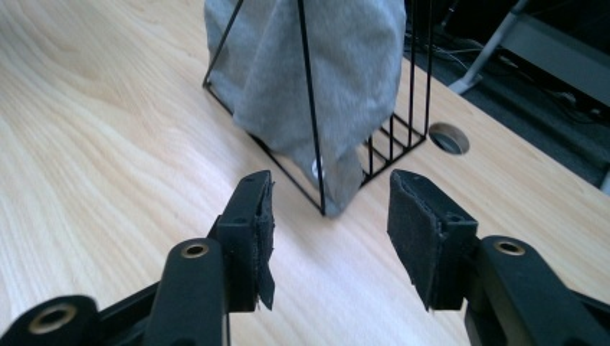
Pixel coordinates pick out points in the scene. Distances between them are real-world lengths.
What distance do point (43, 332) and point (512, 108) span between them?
74.81 inches

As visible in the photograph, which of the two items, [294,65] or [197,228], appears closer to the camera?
[294,65]

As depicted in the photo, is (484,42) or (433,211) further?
(484,42)

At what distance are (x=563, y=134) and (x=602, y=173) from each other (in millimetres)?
235

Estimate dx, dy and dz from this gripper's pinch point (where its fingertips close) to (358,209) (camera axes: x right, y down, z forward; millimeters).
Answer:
(40, 26, 166)

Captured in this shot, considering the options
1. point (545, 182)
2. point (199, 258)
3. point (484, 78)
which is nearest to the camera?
point (199, 258)

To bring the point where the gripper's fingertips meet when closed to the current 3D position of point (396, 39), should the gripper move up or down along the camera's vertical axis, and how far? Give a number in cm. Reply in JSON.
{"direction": "up", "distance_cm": 8.6}

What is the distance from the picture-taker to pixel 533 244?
0.295 meters

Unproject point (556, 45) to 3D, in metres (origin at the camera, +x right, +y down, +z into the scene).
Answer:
(1.034, -0.522, 1.275)

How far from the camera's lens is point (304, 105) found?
0.771 feet

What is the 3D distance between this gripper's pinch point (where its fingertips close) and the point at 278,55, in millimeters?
138

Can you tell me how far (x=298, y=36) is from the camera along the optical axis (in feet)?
0.676

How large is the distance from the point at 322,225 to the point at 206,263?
0.669 ft

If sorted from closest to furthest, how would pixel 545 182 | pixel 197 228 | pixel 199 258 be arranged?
1. pixel 199 258
2. pixel 197 228
3. pixel 545 182

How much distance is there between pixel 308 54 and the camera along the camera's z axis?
0.198 metres

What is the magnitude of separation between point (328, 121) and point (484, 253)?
0.550 feet

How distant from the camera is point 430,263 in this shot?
0.076 meters

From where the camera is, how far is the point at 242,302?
75 millimetres

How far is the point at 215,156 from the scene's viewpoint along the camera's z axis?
0.285m

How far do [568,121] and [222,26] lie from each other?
1.944 metres

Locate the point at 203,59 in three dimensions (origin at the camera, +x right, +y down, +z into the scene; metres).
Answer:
(-0.117, -0.131, 0.362)

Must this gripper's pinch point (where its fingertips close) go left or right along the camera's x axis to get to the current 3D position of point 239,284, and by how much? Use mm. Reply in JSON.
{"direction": "left", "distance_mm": 24}

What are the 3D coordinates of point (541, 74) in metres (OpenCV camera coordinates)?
(1.299, -0.538, 1.698)

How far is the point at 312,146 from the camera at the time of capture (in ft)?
0.809

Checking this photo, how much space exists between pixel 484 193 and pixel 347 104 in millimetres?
201

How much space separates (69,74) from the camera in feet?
1.021

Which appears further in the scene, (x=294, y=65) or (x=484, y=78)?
(x=484, y=78)
